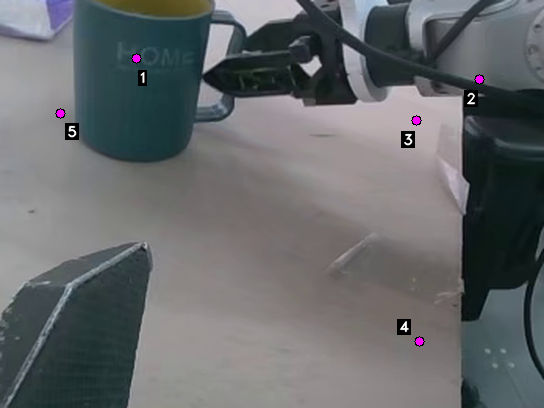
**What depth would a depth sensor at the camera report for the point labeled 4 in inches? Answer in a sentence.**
I'd estimate 12 inches.

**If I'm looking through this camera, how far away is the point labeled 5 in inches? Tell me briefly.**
About 16 inches from the camera.

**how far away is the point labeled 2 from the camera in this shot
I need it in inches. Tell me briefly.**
Roughly 13 inches.

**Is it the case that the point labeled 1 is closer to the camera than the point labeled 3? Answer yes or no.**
yes

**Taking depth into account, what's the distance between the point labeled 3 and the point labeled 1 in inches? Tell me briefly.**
Around 11 inches.

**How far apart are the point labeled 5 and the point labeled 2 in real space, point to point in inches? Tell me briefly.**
Looks like 10 inches.

